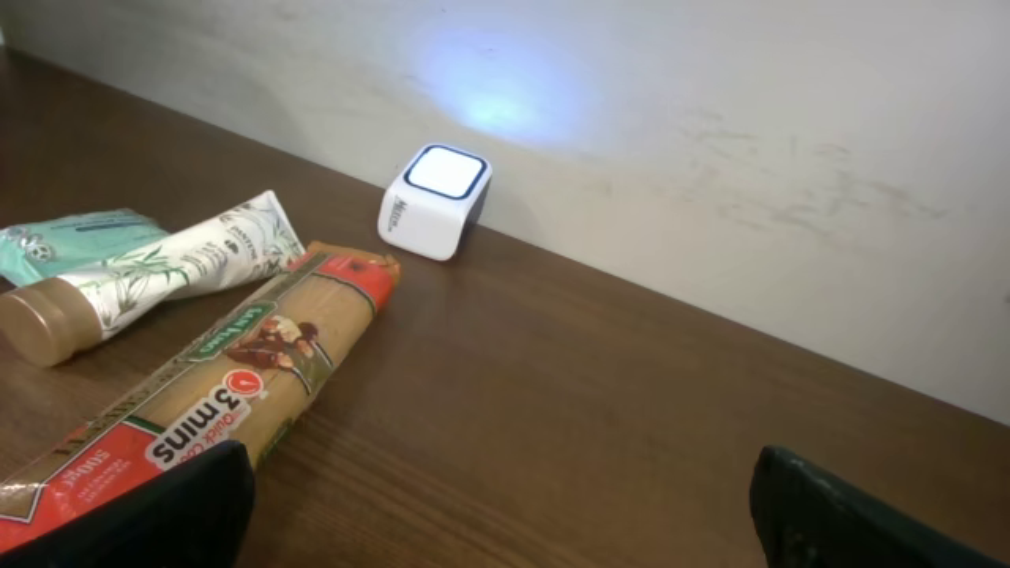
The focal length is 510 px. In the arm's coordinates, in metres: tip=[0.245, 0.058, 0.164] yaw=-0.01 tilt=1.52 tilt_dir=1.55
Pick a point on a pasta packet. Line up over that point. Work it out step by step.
Pasta packet: pixel (237, 373)
Going straight down, the gripper lands: below the picture
Offset right in the picture ≈ -0.122 m
Offset up in the picture ≈ 0.164 m
Picture right, in the arm's axes = (cos(yaw), sin(yaw)) = (cos(-0.01), sin(-0.01)) = (1.000, -0.010)
Picture up, in the arm's axes = (-sin(yaw), cos(yaw)) = (0.010, 1.000)
Move = offset right × picture right + offset up × picture up = -0.122 × (1.000, -0.010) + 0.164 × (0.010, 1.000) = (-0.120, 0.165) m
Target = tip + move = (0.245, 0.058) + (-0.120, 0.165) = (0.125, 0.223) m
Length of the move = √((-0.120)² + 0.165²) = 0.204 m
Lined up before moving (within 0.02 m)? 0.204 ≥ 0.02, so no
